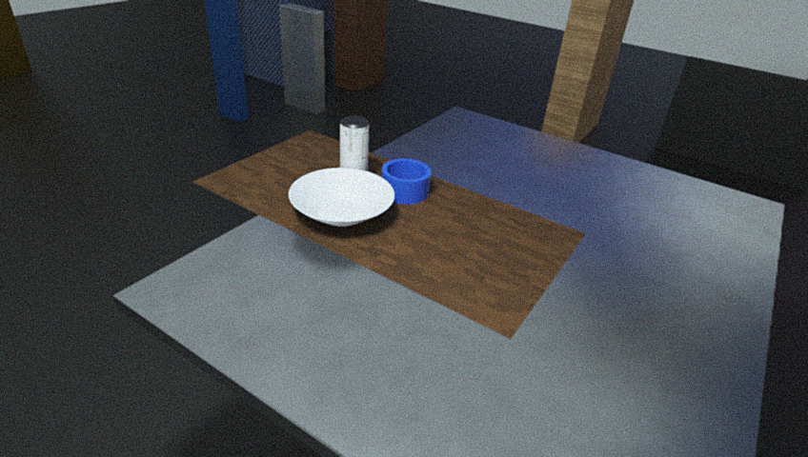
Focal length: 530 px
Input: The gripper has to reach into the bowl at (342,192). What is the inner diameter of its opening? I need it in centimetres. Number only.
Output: 17.8
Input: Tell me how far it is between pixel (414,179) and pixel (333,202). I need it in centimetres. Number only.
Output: 15.5
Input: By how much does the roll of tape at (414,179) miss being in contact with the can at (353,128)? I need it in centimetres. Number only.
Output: 3.0
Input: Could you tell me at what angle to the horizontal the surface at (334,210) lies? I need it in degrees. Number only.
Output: 0
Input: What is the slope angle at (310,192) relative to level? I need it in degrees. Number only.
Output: 39
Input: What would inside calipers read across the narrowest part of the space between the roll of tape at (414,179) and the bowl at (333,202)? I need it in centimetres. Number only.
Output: 1.4
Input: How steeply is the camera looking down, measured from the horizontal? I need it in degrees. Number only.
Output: 34
